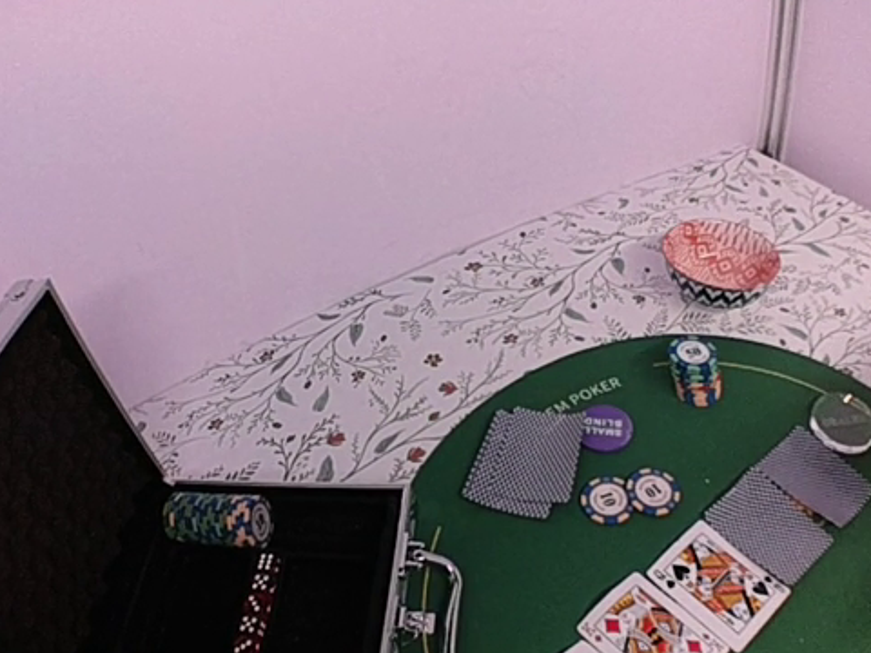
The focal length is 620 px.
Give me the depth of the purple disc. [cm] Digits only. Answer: 48.0
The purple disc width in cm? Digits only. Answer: 3.8
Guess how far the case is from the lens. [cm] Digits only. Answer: 31.3
